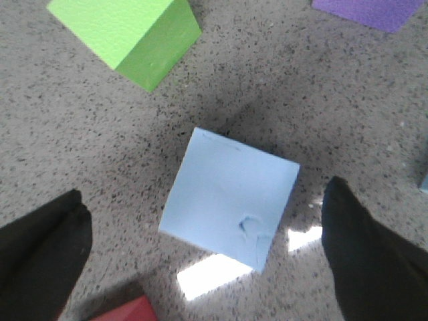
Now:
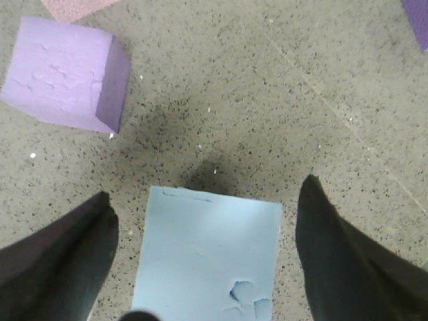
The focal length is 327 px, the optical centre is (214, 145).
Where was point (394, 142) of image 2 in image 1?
out of view
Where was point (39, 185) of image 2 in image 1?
[297, 75]
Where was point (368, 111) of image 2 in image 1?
out of view
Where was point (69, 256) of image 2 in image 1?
on the gripper
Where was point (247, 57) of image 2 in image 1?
out of view
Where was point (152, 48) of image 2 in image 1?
out of view
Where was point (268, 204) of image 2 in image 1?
moved
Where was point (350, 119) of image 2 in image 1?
out of view
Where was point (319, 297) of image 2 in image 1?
on the gripper
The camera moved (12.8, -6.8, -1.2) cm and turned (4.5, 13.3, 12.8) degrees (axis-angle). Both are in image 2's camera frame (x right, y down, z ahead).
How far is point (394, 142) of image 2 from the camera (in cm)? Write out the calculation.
Same point in image 1: out of view, so can't triangulate
Depth ≈ 27.8 cm
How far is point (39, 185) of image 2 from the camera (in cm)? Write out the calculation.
Same point in image 1: (297, 75)
Lens distortion: small
With the camera's turn undone = (297, 75) rotated by (-4.5, -13.3, -12.8) degrees = (205, 95)
Disparity in x = 205 - 39 = 166 px
Pixels from centre = 205 - 214 = -9 px
Depth = (focal length · move right - pixels from centre · move ahead) / disparity = (327 · 12.8 - (-9) · (-1.2)) / 166 = (4185.6 - 10.8) / 166 = 4174.8 / 166 = 25.1 cm
